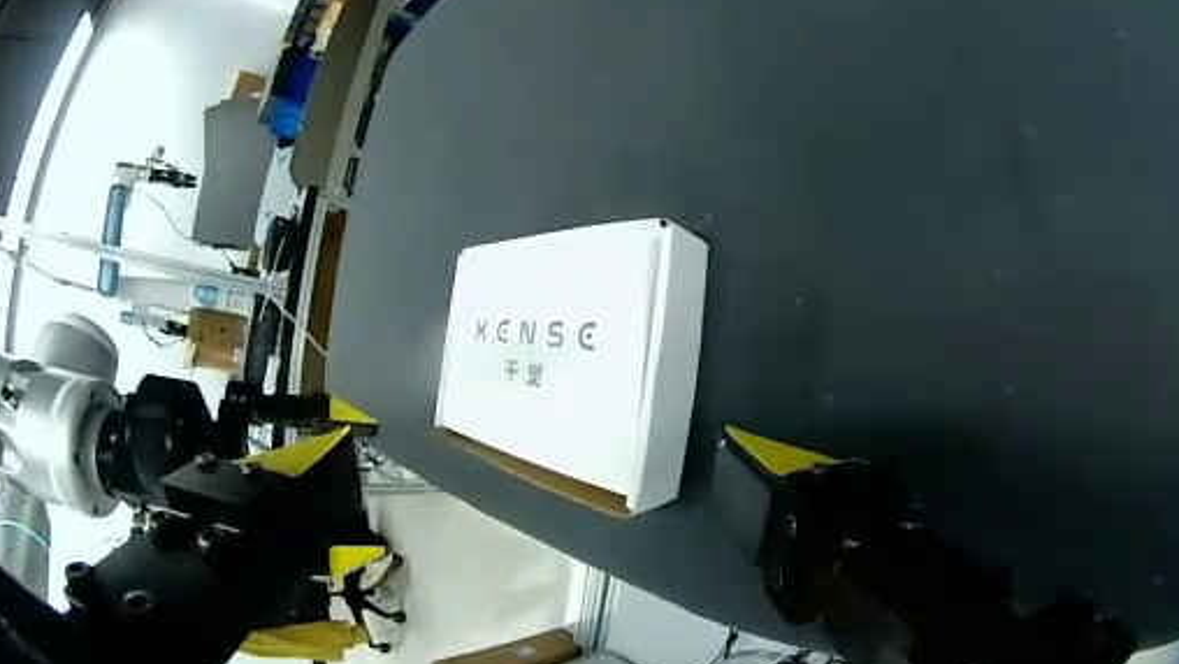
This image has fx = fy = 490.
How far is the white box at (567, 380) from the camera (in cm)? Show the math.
Actual span ≈ 14.5 cm
Opposite edges: (554, 487), (587, 227)
Apparent span = sqrt((587 - 554)^2 + (487 - 227)^2) = 262 px
Depth = focal length * actual span / apparent span = 490 * 14.5 / 262 = 27.1 cm
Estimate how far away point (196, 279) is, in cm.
119.4
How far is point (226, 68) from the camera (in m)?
2.818
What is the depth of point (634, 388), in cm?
22.1
